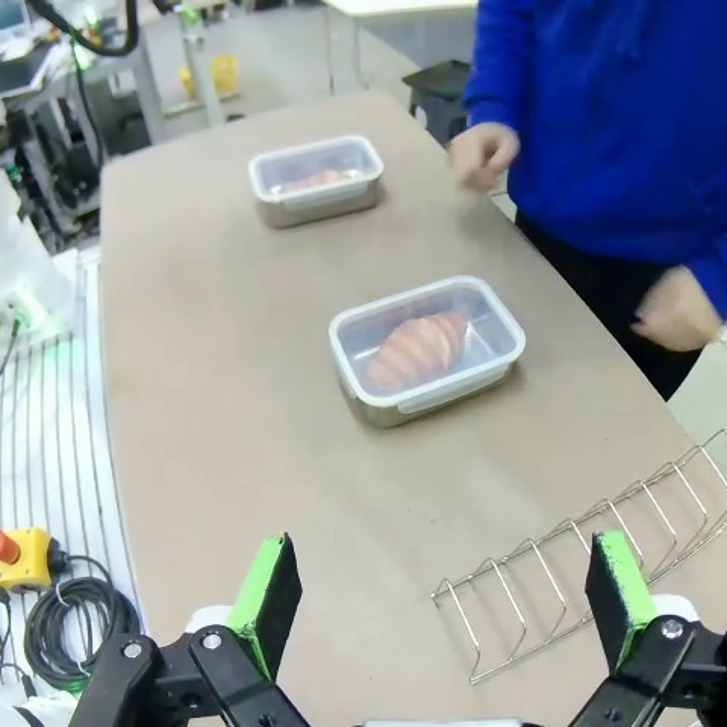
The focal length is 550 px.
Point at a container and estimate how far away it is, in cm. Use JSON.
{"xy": [494, 340], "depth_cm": 61.6}
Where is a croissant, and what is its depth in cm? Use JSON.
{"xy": [421, 349], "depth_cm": 60.7}
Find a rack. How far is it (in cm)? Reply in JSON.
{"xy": [694, 496], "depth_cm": 51.6}
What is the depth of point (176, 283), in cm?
70.9
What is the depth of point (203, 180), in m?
0.856
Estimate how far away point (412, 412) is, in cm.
56.6
